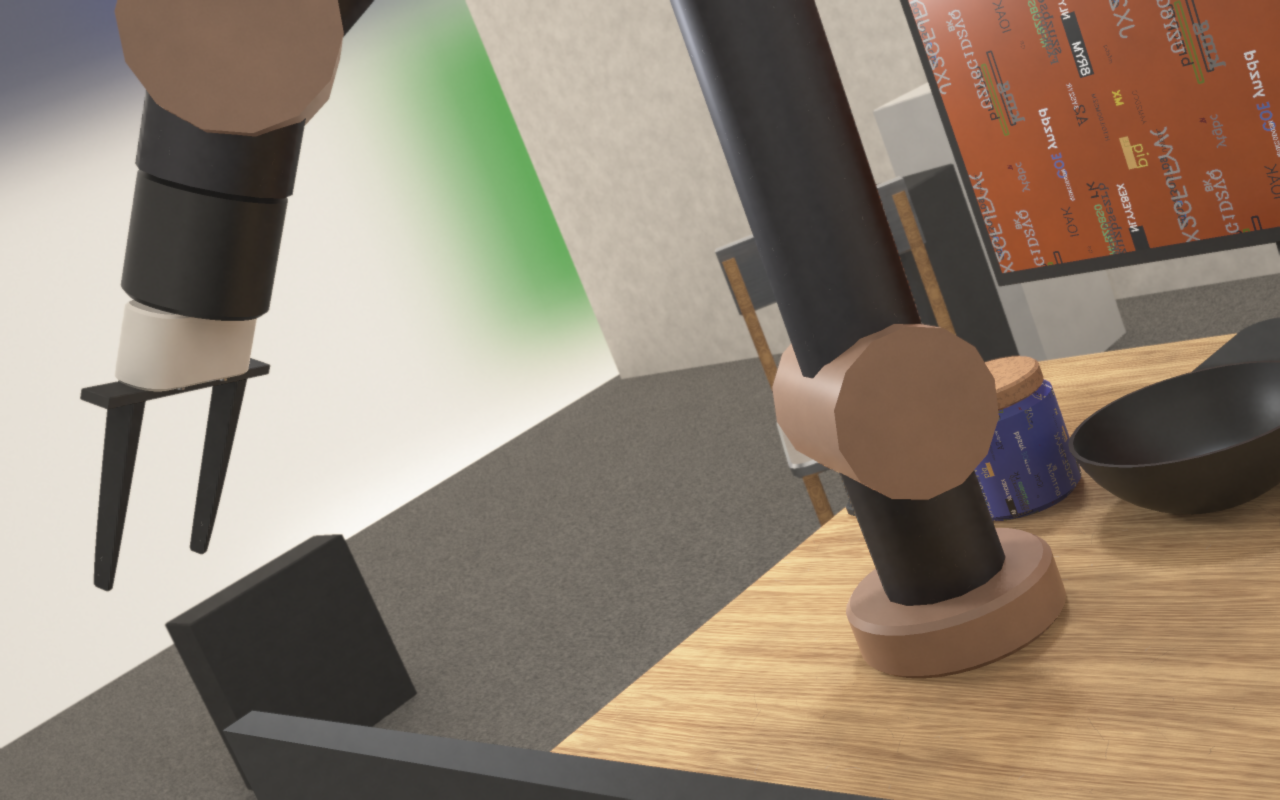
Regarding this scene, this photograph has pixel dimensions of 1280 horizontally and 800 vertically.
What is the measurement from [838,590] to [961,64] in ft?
1.50

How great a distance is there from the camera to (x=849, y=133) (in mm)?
762

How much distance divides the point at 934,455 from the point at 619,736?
280mm

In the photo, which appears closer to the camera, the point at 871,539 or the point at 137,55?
the point at 137,55

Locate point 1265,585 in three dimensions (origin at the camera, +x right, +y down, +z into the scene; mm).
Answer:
(339, 101, 752)

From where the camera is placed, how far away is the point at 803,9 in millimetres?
744

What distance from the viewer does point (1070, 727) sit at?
27.38 inches

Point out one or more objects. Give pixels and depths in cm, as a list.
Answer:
- bowl [1187,431]: 94.1 cm

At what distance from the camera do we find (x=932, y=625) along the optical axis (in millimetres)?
785

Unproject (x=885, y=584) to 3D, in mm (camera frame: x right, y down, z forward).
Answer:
(147, 110, 829)

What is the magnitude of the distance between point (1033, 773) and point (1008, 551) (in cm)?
19.1

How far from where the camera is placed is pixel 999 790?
2.191 feet

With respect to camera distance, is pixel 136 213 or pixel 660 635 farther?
pixel 660 635

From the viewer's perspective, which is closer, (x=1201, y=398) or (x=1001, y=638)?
(x=1001, y=638)

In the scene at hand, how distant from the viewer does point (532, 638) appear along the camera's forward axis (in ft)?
12.09

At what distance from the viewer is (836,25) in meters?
4.88

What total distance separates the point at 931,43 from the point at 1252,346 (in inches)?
13.88

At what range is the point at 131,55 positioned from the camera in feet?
2.00
